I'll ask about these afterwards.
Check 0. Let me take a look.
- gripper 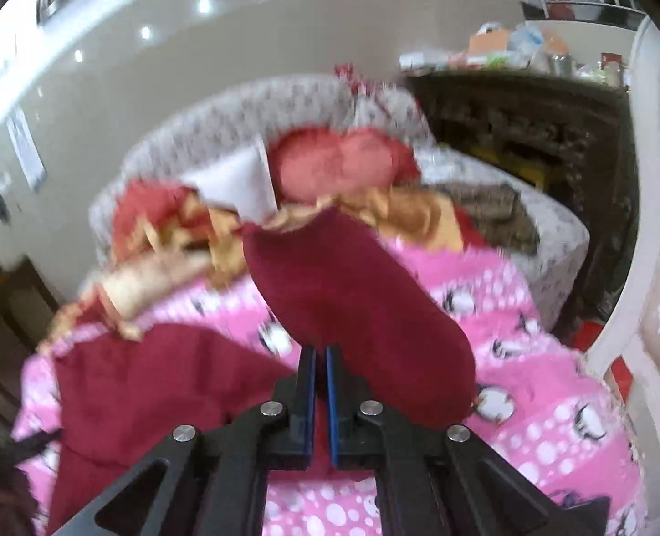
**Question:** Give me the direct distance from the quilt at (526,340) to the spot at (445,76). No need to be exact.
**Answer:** 95 cm.

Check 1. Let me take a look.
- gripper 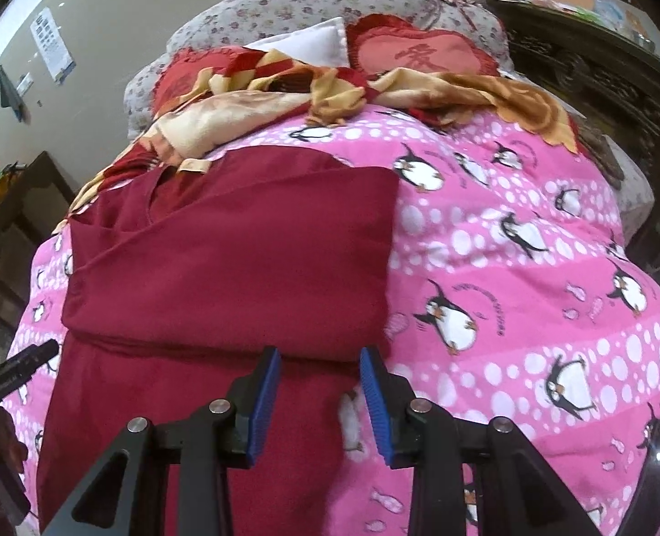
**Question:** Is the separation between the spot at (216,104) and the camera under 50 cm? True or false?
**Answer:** True.

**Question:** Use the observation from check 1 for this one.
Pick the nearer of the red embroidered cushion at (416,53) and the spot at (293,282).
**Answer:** The spot at (293,282).

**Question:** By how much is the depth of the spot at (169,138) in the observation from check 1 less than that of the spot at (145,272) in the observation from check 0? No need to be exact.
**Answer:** 10 cm.

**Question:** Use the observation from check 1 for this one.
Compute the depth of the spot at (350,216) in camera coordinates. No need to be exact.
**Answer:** 18 cm.

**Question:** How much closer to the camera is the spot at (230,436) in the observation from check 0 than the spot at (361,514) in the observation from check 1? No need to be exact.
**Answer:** 5 cm.

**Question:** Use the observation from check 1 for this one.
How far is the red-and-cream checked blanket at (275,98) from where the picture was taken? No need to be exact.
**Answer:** 31 cm.

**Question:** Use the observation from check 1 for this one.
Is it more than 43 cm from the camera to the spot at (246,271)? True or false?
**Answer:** False.

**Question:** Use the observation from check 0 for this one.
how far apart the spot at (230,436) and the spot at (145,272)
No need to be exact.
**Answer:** 42 cm.

